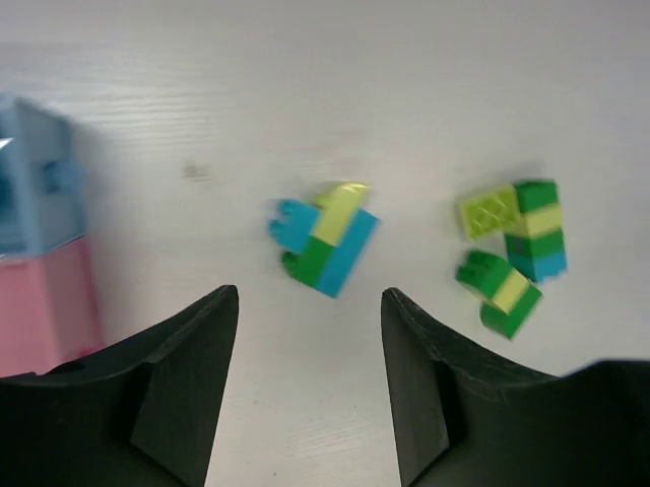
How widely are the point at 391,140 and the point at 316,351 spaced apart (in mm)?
173

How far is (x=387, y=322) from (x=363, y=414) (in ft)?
0.757

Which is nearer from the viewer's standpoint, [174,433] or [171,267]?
[174,433]

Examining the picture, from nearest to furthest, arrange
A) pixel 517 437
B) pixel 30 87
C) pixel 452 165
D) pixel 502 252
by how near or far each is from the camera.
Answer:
pixel 517 437, pixel 30 87, pixel 452 165, pixel 502 252

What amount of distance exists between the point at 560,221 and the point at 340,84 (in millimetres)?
203

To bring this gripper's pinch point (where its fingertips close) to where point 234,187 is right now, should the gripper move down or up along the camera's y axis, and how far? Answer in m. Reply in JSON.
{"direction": "up", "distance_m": 0.061}

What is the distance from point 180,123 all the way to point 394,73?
15.7cm

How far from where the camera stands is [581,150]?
345mm

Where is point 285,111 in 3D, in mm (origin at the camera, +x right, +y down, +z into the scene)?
(-24, -97, 276)

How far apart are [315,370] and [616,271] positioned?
0.307 metres

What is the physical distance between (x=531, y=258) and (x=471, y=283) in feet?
0.175

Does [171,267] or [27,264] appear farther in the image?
[171,267]

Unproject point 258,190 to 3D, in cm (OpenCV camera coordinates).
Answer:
(-4.4, -4.2, 28.0)

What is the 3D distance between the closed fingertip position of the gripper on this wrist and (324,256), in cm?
12.0

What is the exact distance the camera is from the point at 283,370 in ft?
1.011

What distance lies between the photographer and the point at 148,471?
0.257 feet

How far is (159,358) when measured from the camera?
0.268ft

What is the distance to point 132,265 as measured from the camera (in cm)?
26.7

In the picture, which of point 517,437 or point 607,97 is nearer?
point 517,437

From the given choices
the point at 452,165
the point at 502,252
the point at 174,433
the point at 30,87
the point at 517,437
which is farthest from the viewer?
the point at 502,252

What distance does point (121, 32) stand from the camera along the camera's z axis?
0.798ft

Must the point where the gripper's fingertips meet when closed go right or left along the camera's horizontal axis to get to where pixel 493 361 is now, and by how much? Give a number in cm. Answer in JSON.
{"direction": "right", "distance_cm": 4.0}

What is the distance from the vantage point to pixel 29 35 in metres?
0.232

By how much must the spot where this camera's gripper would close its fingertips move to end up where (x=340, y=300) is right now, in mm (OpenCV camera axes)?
(21, 23, 161)

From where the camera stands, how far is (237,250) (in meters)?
0.284

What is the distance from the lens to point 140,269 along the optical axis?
0.269m

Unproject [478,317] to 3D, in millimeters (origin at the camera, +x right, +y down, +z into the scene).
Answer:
(138, 59, 346)
